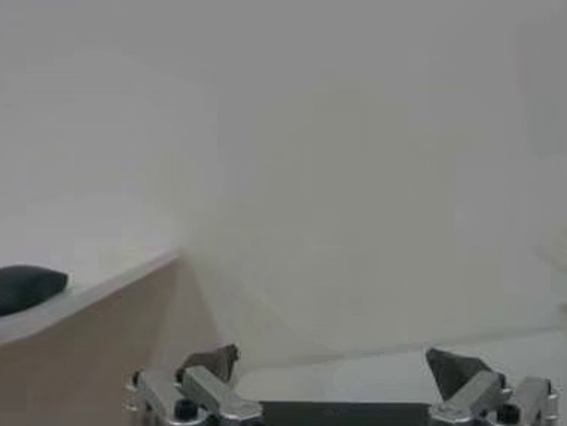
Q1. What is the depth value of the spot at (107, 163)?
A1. Depth: 0.760 m.

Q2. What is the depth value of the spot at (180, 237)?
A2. Depth: 0.755 m.

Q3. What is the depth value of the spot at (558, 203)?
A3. Depth: 0.629 m.

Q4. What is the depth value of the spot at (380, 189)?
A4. Depth: 0.679 m.

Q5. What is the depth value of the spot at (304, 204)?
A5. Depth: 0.706 m.

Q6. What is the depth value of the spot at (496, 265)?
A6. Depth: 0.658 m.

